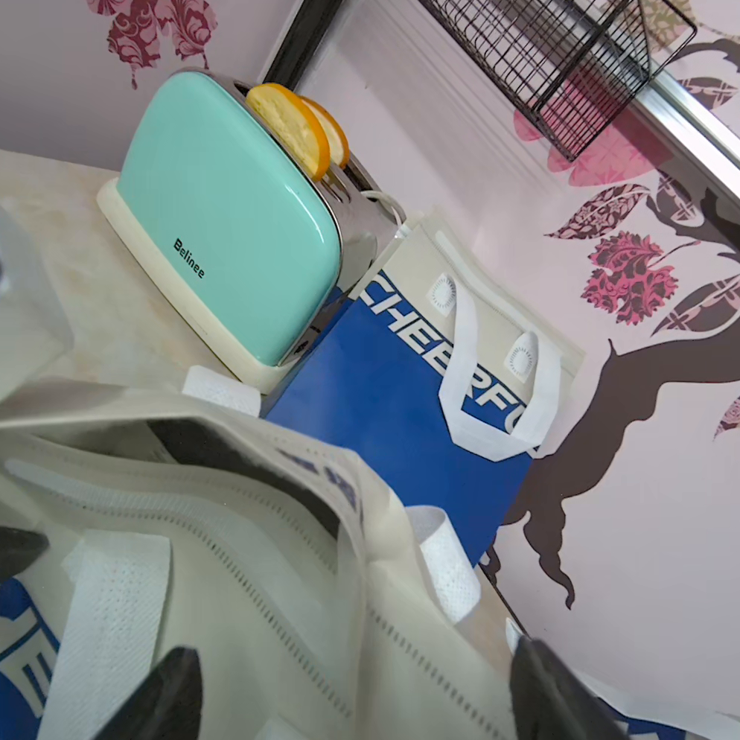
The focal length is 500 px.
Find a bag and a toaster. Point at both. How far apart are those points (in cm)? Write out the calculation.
Bag: pixel (435, 376), depth ~ 39.8 cm
Toaster: pixel (251, 243), depth ~ 45.9 cm
Difference across the image ~ 19.5 cm
Depth difference = 45.9 - 39.8 = 6.1 cm
Distance = sqrt(difference across the image**2 + depth difference**2) = sqrt(19.5**2 + 6.1**2) = 20.4 cm
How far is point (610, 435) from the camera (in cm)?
53.2
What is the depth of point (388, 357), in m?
0.388
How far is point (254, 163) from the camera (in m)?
0.438
